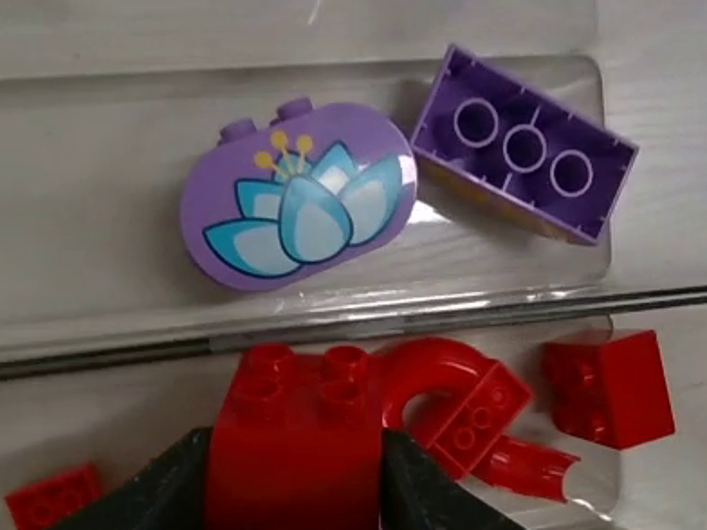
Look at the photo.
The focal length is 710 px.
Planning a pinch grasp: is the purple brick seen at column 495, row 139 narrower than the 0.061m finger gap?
Yes

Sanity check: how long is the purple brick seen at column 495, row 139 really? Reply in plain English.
Based on the photo, the length of the purple brick seen at column 495, row 139 is estimated at 0.061m.

